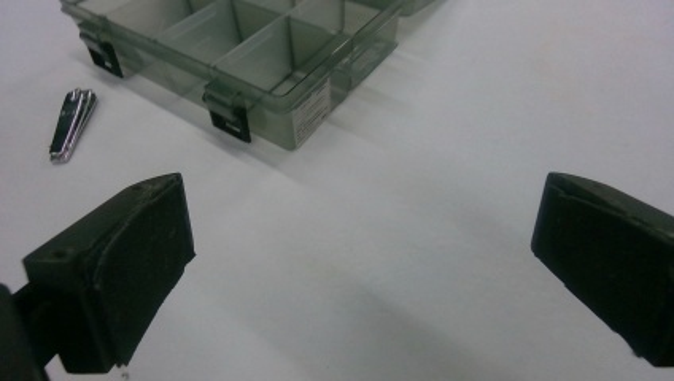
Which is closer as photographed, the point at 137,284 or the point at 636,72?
the point at 137,284

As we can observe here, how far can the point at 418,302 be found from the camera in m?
0.15

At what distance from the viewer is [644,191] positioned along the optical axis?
180 millimetres

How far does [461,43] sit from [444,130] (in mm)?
98

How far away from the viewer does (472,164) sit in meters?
0.19

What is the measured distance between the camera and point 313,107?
0.19 metres

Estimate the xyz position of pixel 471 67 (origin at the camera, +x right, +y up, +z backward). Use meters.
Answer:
(0.096, 0.088, -0.246)

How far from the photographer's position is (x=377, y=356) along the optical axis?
0.14 meters

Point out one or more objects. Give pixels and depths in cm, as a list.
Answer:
- nail clipper (70, 126): 20.6 cm

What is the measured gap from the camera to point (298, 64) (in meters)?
0.23

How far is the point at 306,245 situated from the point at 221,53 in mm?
159

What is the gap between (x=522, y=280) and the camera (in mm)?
153

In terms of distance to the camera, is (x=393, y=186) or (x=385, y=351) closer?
(x=385, y=351)

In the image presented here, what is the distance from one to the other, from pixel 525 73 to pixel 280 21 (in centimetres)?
17.0

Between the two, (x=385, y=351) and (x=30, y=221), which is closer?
(x=385, y=351)

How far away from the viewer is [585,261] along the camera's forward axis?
0.07 meters

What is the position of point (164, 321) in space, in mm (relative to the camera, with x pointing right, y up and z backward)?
(-73, -56, -146)

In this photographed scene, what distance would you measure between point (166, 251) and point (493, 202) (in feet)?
0.51
